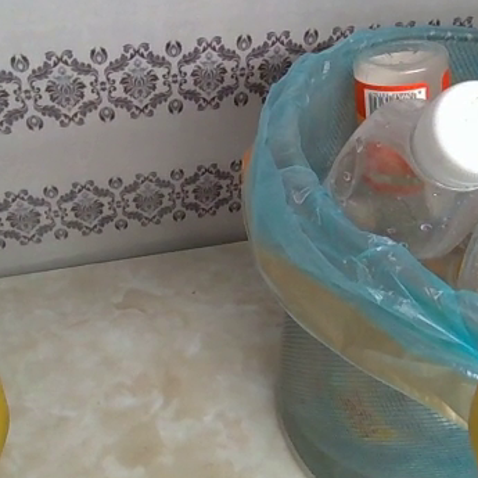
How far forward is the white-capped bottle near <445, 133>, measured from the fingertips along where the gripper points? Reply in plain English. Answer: In the gripper's forward direction, the gap from the tips to the white-capped bottle near <445, 133> measures 9.4 centimeters.
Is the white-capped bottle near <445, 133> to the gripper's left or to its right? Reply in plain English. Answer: The side of the gripper that the white-capped bottle near <445, 133> is on is the right.
